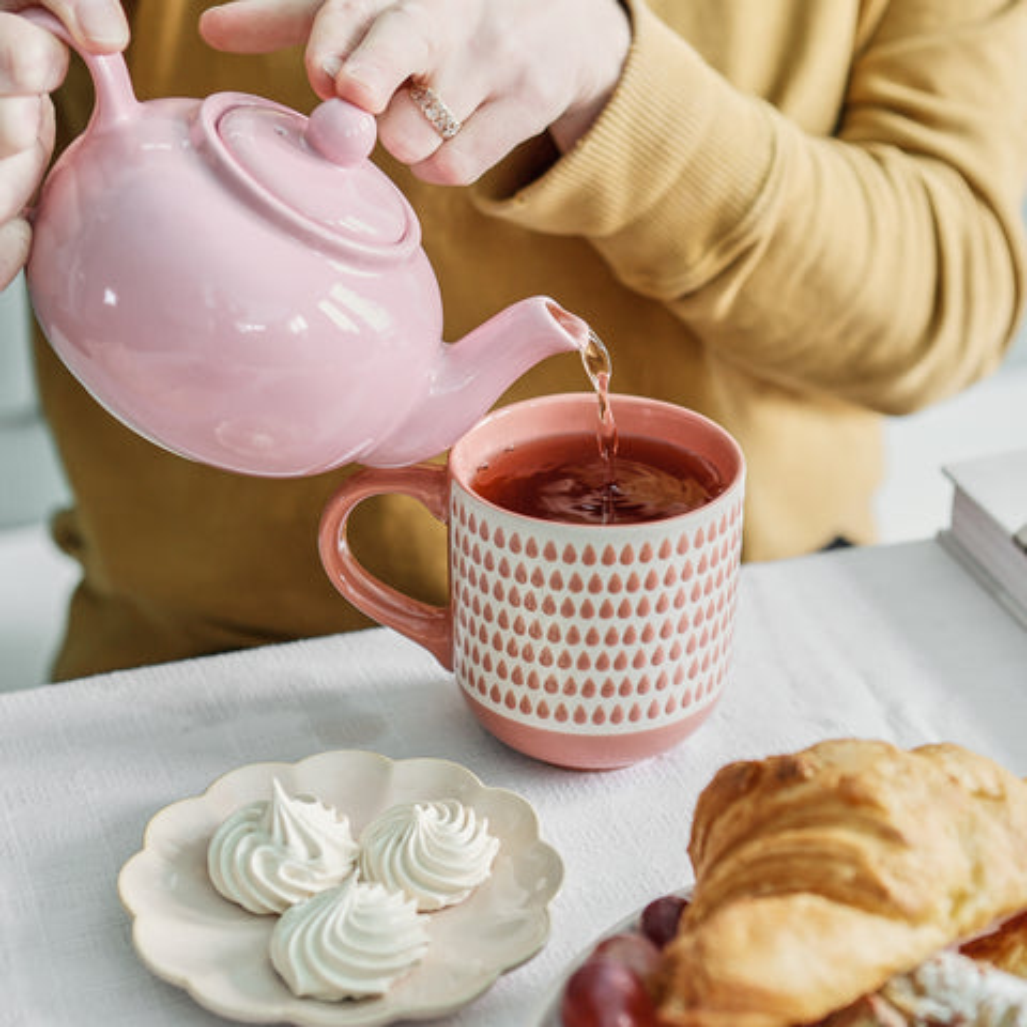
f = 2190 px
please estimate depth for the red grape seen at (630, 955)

574 mm

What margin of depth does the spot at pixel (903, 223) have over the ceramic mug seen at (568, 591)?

251 mm

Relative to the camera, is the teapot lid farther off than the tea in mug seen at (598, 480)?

no

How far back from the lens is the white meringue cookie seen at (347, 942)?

624 mm

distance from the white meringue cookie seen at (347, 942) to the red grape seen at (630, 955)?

93 mm

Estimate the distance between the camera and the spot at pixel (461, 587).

724 mm

